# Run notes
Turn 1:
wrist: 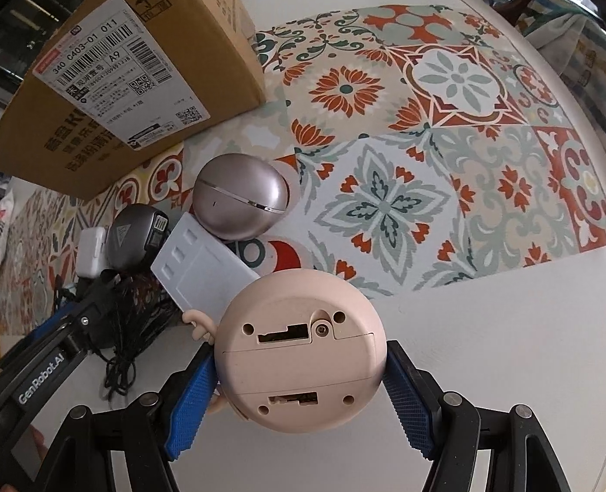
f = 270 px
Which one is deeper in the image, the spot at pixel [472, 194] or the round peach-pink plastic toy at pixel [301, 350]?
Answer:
spot at pixel [472, 194]
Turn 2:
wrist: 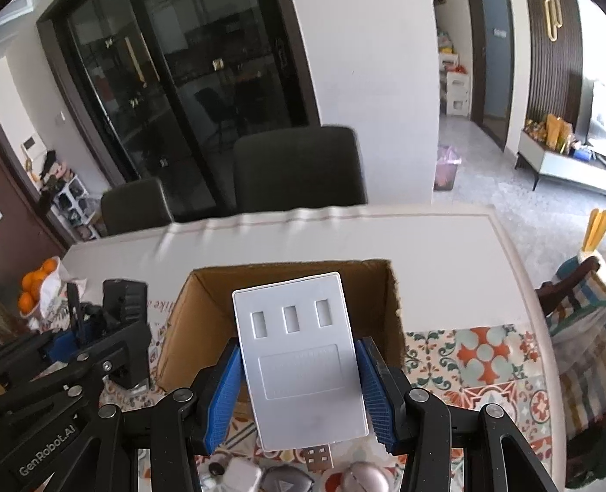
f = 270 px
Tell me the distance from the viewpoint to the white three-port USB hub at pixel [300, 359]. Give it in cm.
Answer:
10.3
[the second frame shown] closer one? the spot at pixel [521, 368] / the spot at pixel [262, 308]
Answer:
spot at pixel [262, 308]
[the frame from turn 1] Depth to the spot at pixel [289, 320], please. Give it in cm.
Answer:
9.2
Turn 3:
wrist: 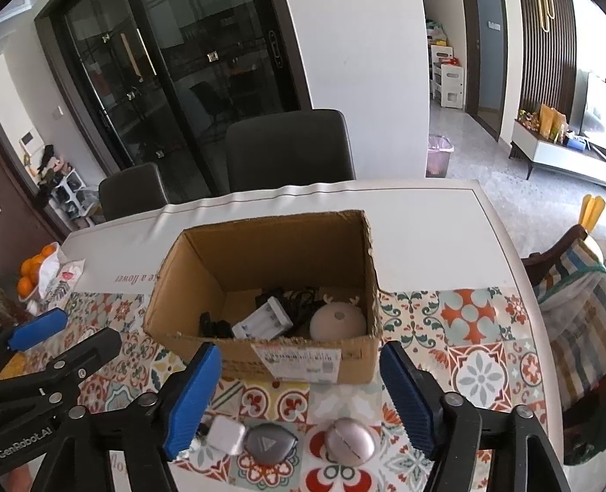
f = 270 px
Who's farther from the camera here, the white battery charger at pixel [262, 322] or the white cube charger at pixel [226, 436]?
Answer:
white battery charger
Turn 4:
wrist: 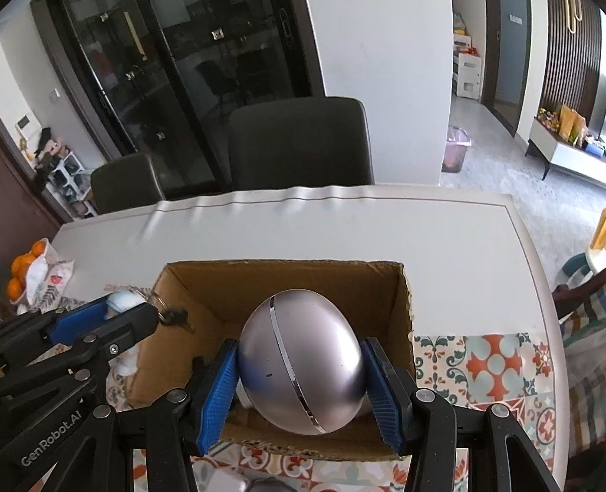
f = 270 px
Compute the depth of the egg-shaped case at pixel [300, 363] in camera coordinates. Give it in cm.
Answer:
9.0
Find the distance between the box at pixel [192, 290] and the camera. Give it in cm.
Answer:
28.3
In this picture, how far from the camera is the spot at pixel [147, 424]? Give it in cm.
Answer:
5.4
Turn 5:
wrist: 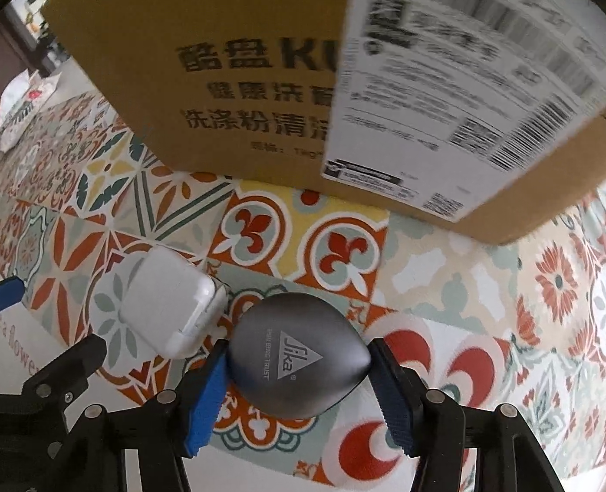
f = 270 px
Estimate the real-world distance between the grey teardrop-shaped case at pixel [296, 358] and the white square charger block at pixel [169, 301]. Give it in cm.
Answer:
6.1
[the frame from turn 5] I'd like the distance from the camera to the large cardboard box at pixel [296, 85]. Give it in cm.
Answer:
7.8
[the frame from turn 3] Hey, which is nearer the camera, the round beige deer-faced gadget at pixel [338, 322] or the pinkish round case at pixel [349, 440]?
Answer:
pinkish round case
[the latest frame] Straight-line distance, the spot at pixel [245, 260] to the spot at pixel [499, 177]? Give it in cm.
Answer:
12.8
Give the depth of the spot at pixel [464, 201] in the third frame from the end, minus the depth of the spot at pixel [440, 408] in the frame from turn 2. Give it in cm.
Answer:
42.1
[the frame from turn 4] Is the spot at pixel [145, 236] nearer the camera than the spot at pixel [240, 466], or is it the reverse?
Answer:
spot at pixel [240, 466]
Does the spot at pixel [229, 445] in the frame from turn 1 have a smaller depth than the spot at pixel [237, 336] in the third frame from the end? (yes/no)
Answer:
Yes.
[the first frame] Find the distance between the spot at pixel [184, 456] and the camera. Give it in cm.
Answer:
14.2
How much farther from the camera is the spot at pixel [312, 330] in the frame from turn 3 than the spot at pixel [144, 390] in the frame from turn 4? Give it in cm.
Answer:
12.8
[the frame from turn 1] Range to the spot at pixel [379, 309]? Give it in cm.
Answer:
13.5
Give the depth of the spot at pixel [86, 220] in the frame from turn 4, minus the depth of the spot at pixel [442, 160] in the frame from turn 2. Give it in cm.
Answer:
-84.9
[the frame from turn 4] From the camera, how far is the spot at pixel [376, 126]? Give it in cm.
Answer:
120.0
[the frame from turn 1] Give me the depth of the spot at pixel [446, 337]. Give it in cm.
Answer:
12.3
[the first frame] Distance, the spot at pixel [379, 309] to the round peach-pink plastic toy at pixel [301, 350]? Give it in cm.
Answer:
6.2
